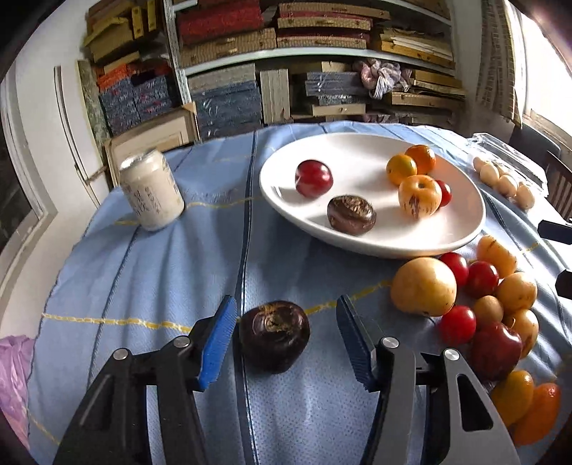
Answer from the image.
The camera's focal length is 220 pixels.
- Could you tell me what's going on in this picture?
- A robot gripper with blue pads is reaching toward a dark round fruit on a cloth-covered table. A wide white dish holds some more fruit, and red, orange and yellowish produce is gathered along the right side. Behind the table are shelves stacked with boxes, and there is a bright window at the right.
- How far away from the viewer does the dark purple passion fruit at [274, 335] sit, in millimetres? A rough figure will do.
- 112 mm
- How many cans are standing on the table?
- There is one can on the table.
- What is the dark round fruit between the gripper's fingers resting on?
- It is resting on the blue cloth that covers the table.
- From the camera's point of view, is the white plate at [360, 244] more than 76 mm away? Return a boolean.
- true
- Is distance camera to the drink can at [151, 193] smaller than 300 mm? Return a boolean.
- true
